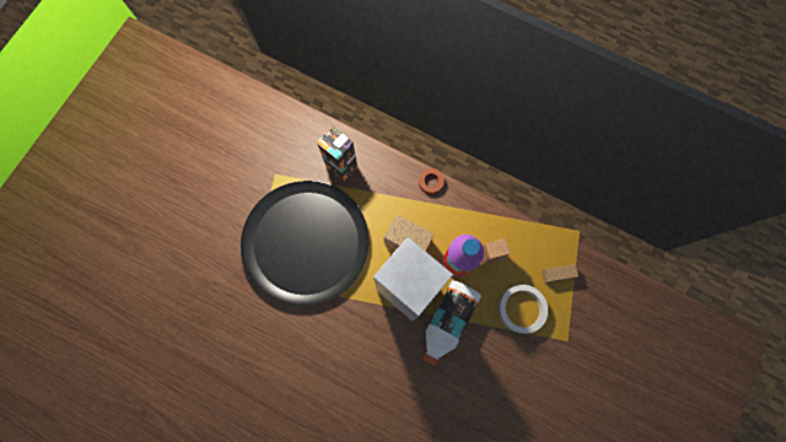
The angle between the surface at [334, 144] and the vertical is 90 deg.
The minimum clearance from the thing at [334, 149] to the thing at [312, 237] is 0.9 inches.
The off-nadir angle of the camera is 13 deg.
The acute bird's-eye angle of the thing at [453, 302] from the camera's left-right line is 61 deg.
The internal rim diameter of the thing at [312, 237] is 10.7 inches.
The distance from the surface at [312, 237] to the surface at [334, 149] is 8.2 inches.
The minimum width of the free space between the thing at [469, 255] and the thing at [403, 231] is 1.5 inches.
